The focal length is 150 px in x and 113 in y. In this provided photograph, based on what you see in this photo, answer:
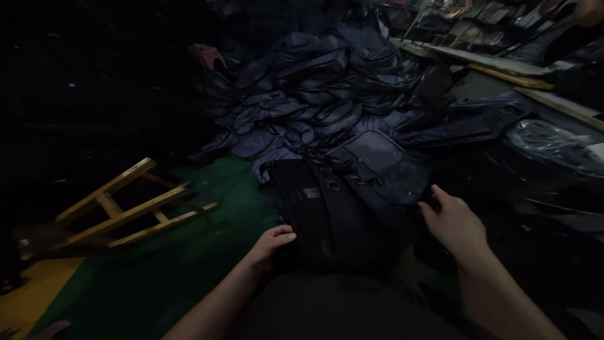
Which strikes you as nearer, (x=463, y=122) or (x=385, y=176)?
(x=463, y=122)

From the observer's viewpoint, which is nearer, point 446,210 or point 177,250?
point 446,210

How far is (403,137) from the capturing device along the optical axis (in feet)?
3.036

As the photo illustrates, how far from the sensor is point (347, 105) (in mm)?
1056

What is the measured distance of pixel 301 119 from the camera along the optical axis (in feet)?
3.475

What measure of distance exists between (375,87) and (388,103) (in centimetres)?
16.4

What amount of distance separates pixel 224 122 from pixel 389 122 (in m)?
1.329

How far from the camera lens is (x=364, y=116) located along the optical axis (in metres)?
1.131

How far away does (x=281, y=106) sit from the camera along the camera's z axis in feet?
3.467

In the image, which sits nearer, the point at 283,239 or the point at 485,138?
the point at 283,239

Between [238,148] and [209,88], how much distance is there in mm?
722

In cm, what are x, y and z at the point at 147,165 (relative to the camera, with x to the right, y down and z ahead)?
(-71.9, -3.6, 67.4)

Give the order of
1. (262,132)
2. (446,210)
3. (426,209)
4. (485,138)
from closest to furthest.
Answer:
1. (446,210)
2. (426,209)
3. (485,138)
4. (262,132)

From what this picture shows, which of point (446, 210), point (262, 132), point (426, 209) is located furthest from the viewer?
point (262, 132)

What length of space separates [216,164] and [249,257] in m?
1.018

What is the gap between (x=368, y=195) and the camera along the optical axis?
0.397 meters

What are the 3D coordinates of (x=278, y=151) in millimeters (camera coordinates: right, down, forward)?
(-188, -180, 1008)

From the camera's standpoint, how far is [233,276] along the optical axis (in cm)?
25.8

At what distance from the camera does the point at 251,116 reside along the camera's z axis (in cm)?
117.6

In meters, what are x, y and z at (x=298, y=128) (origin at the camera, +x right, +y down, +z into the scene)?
(-0.055, -0.427, 1.096)

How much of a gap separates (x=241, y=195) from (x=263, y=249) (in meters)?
0.742

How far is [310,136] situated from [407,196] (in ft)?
2.826

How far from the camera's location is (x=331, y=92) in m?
0.998
